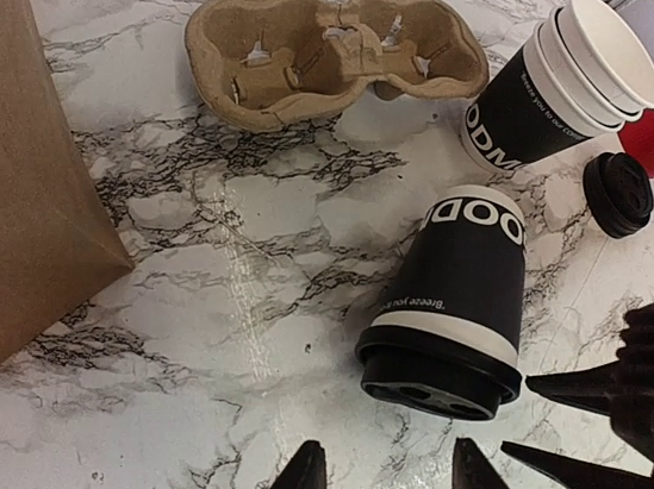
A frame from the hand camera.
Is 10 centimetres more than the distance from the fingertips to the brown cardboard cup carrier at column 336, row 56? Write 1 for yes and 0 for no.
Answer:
0
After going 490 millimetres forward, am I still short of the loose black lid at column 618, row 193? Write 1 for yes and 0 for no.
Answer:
0
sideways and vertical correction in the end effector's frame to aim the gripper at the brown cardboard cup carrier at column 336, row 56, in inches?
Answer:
The alignment correction needed for the brown cardboard cup carrier at column 336, row 56 in gripper coordinates is 1.3 inches left and 3.9 inches up.
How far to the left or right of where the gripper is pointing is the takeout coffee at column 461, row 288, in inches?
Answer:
The sideways correction needed to align the end effector with the takeout coffee at column 461, row 288 is 1.3 inches right.
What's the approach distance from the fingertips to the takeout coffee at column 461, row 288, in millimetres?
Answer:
The along-axis distance from the fingertips to the takeout coffee at column 461, row 288 works out to 96 millimetres.
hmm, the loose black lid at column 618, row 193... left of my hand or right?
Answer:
The loose black lid at column 618, row 193 lies to the gripper's right.
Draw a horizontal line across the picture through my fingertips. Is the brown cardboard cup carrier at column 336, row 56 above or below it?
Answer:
In the picture, the brown cardboard cup carrier at column 336, row 56 is above the fingertips.
